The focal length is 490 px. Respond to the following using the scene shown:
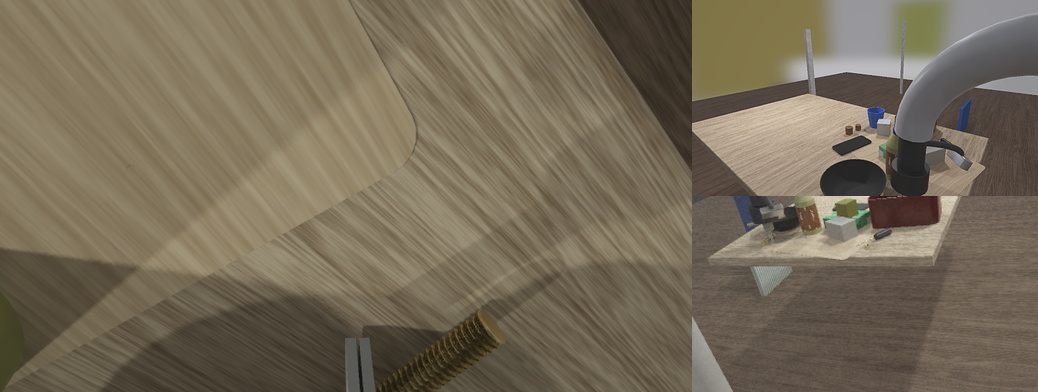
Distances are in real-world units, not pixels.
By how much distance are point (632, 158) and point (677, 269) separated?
4.6 centimetres

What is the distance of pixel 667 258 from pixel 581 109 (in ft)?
0.201

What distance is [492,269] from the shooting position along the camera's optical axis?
14.7cm

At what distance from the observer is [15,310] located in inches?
5.52

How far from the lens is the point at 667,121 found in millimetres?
914

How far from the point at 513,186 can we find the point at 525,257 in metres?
0.025

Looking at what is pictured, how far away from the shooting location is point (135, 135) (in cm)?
11.8

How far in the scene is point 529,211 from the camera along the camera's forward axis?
0.138m

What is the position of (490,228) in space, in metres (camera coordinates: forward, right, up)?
(0.140, 0.041, -0.009)

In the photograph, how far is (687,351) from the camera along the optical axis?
0.563 ft

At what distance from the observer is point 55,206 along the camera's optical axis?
0.125 m

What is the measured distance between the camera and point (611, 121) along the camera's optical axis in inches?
4.99

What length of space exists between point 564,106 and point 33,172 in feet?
0.433

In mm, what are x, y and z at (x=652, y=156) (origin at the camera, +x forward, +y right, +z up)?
(133, 81, 10)

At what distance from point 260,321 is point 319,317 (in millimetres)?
18

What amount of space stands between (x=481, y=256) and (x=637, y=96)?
57 millimetres

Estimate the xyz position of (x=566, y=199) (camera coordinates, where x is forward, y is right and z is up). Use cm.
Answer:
(13.7, 6.0, -0.1)

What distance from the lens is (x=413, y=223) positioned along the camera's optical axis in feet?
0.449
